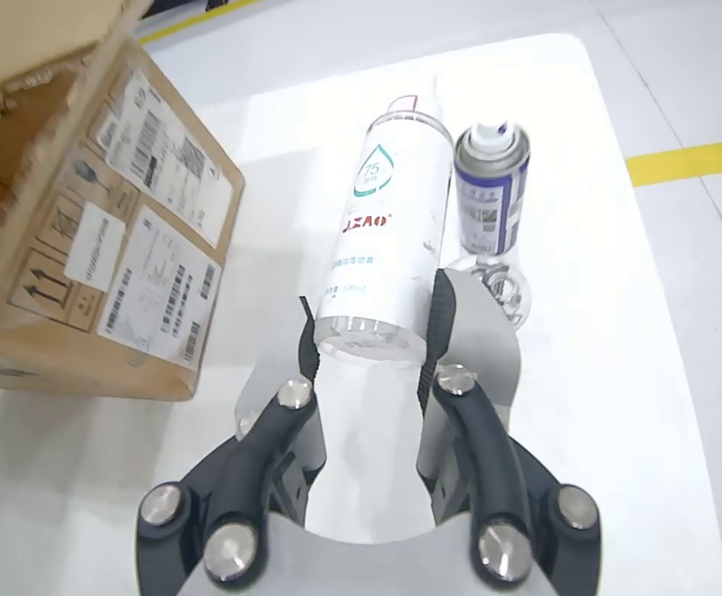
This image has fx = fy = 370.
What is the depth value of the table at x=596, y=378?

23.2 centimetres, roughly.

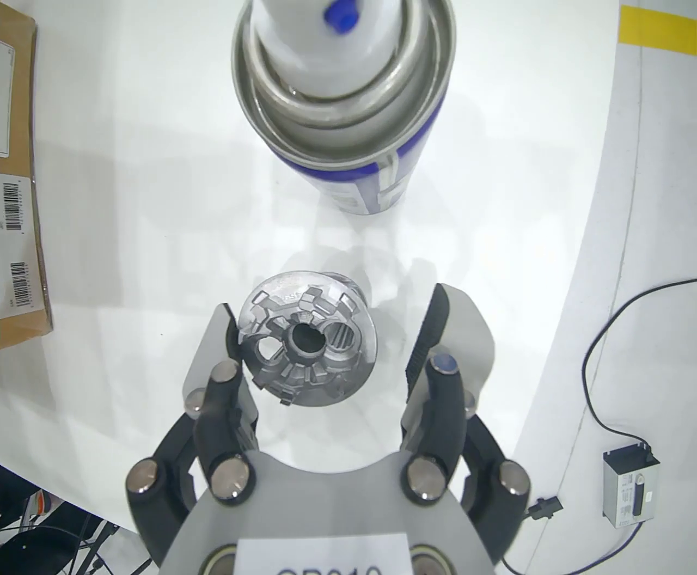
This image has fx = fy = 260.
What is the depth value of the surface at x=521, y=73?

11.7 centimetres, roughly.

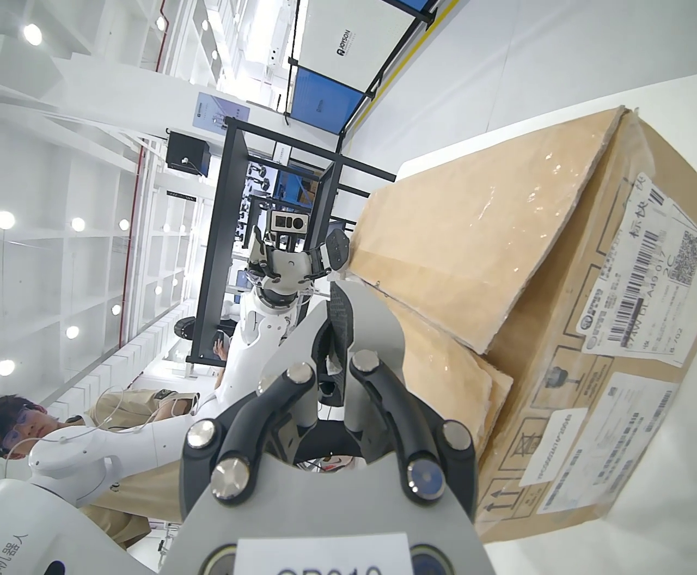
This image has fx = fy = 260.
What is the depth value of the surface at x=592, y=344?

12.5 centimetres, roughly.

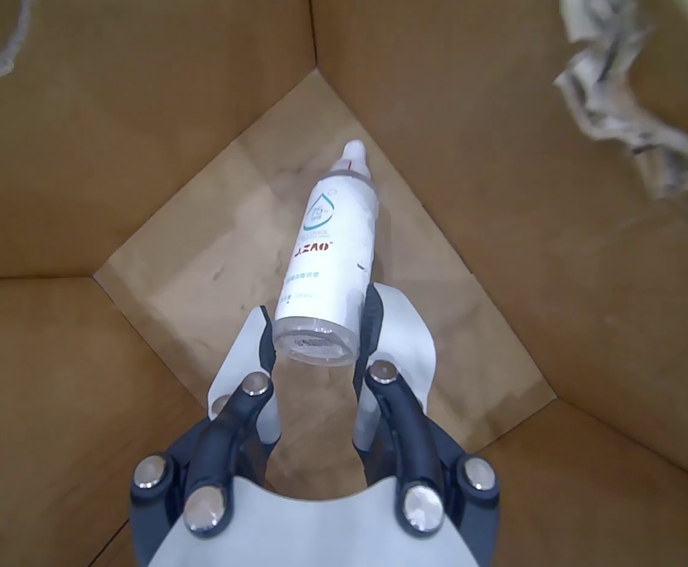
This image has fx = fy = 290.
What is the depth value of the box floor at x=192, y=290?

20.2 centimetres, roughly.

